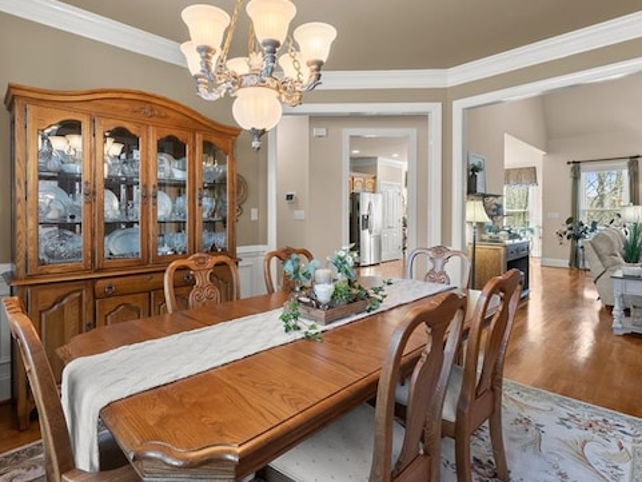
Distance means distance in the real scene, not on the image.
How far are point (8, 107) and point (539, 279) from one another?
7.96 metres

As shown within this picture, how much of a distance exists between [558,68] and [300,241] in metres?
3.60

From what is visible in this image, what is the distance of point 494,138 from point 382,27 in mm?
4185

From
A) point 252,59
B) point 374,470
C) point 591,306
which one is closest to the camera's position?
point 374,470

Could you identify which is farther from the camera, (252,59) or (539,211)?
(539,211)

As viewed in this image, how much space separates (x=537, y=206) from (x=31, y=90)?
10.7m

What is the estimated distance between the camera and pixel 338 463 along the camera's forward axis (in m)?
1.19

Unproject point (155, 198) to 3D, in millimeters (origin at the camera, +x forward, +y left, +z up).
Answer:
(2560, 1160, 298)

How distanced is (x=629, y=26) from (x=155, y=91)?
3.56 meters

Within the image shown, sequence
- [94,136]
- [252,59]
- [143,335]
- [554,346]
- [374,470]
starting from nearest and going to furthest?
[374,470] → [143,335] → [252,59] → [94,136] → [554,346]

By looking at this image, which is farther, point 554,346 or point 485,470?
point 554,346

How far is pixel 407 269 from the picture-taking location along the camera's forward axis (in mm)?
2947

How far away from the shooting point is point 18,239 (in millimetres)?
2008

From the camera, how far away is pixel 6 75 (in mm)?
2247

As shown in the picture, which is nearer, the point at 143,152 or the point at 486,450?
the point at 486,450

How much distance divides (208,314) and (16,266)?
122 cm

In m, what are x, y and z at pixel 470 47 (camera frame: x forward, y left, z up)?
(3.22, -1.23, 1.61)

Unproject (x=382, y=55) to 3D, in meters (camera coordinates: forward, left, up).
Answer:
(3.29, -0.52, 1.60)

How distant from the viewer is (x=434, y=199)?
12.7 ft

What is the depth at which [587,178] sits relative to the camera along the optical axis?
8625 millimetres

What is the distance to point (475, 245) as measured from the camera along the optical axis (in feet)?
17.2

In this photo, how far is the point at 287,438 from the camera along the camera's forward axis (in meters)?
0.93

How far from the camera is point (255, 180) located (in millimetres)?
3660
